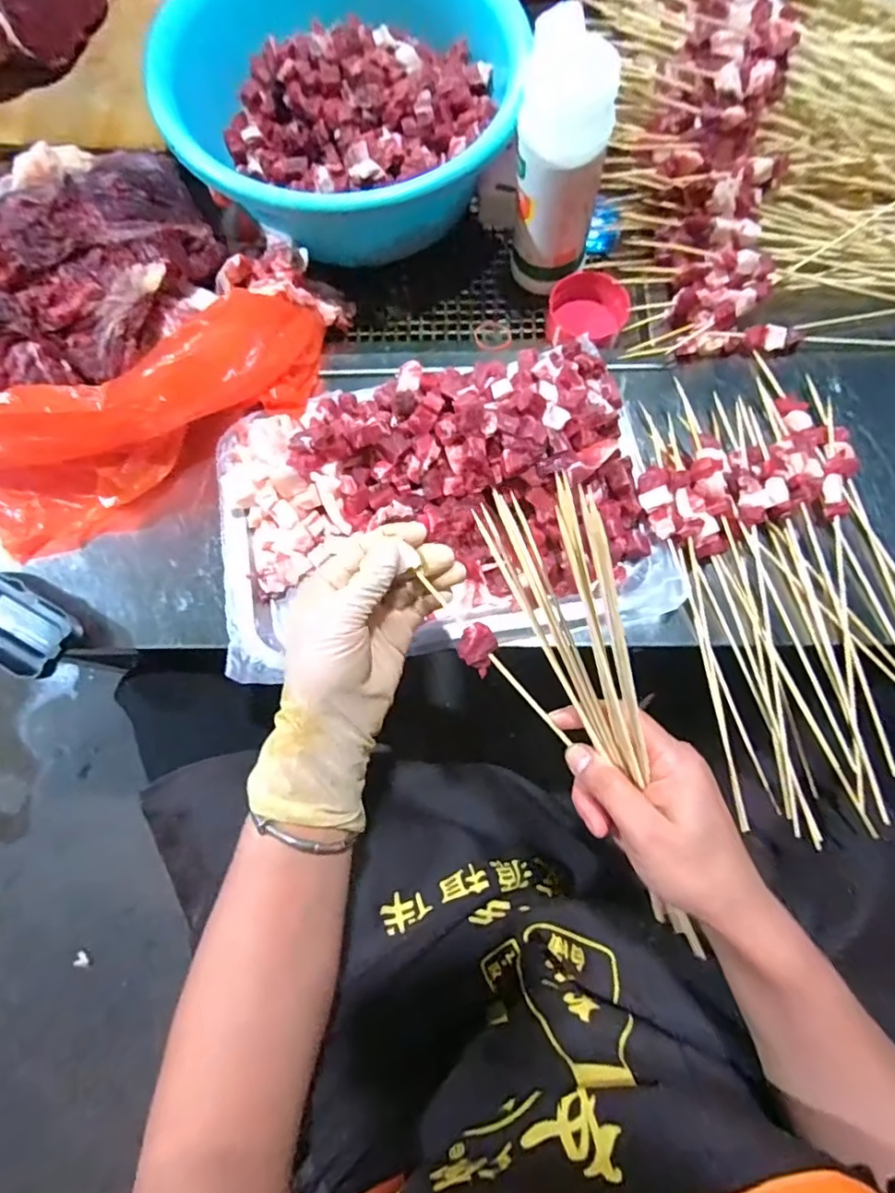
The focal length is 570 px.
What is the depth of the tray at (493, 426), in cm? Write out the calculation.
Endpoints: (224, 616), (675, 562)
Physical span: about 31.4 cm
Span in pixels = sqrt((675 - 224)^2 + (616 - 562)^2) = 454 px
Distance from the camera = focal length * physical span / span in pixels = 570 * 31.4 / 454 = 39.4 cm
